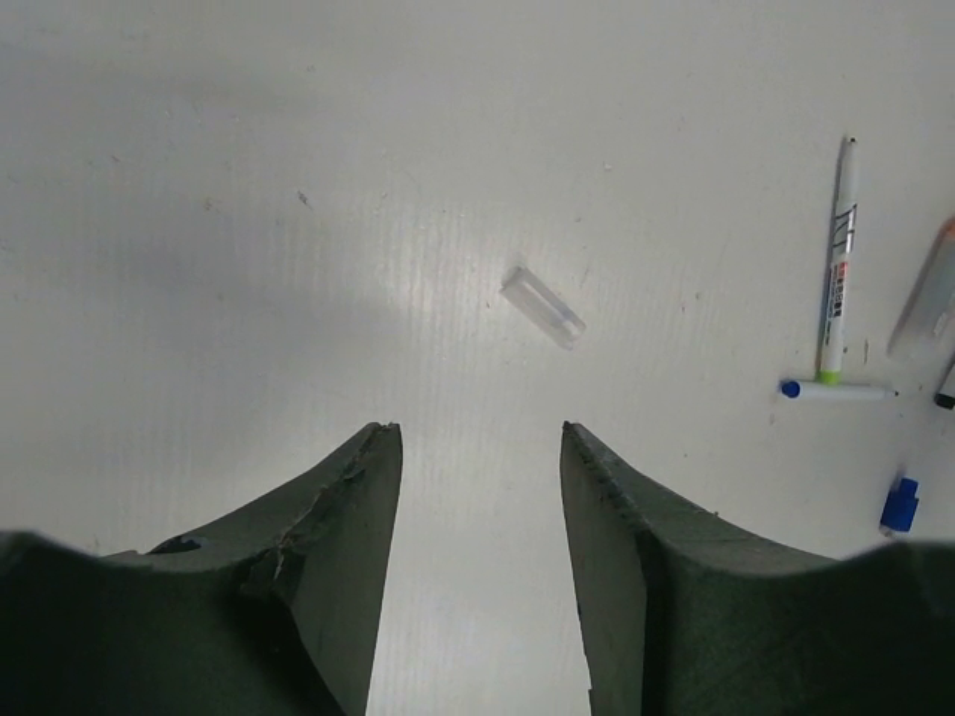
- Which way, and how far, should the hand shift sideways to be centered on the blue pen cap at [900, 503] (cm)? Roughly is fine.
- 27 cm right
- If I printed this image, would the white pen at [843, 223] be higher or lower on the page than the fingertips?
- Higher
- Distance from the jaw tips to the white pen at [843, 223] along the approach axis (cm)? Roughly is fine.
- 18 cm
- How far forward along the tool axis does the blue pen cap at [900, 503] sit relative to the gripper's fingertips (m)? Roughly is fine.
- 0.09 m
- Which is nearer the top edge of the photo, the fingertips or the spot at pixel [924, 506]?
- The fingertips
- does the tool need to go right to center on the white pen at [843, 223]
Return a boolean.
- True
